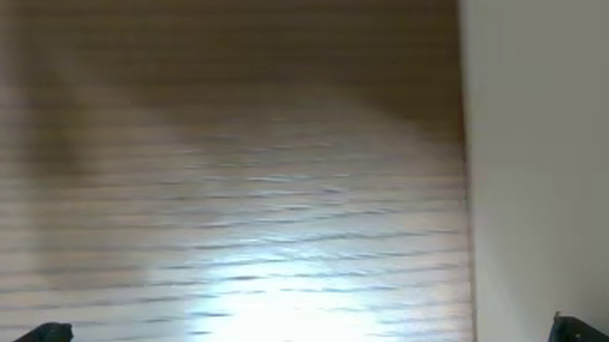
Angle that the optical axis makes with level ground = 76 degrees
